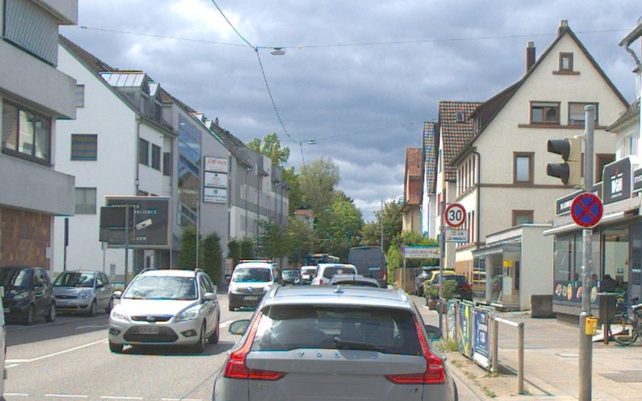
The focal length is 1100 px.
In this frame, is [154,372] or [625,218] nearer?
[154,372]

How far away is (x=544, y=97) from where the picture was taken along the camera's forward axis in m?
56.8

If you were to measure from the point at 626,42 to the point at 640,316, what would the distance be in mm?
14148

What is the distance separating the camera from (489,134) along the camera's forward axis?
56.7 m

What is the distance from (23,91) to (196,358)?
21924 mm

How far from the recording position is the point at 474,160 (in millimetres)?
58674

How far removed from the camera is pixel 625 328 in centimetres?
2438

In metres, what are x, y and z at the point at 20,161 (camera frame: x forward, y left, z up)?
(40.12, 10.71, 1.30)

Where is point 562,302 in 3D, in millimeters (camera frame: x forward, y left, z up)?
(33427, -7405, -2991)

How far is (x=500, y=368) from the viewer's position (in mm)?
16952

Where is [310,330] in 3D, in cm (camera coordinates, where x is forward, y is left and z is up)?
(814, 8, -92)

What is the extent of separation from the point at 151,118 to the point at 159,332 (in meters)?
54.9

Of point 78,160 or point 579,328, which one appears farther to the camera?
point 78,160

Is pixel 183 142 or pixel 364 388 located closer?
pixel 364 388

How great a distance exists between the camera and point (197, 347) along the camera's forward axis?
2145 cm

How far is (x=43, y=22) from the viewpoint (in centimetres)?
4197

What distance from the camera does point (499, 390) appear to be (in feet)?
49.2

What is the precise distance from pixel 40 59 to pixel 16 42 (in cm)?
229

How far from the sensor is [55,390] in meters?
14.1

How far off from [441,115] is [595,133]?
20.9 metres

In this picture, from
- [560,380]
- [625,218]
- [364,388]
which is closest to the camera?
[364,388]

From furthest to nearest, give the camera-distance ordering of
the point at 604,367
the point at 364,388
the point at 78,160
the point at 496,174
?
the point at 78,160
the point at 496,174
the point at 604,367
the point at 364,388

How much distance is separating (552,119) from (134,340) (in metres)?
39.9
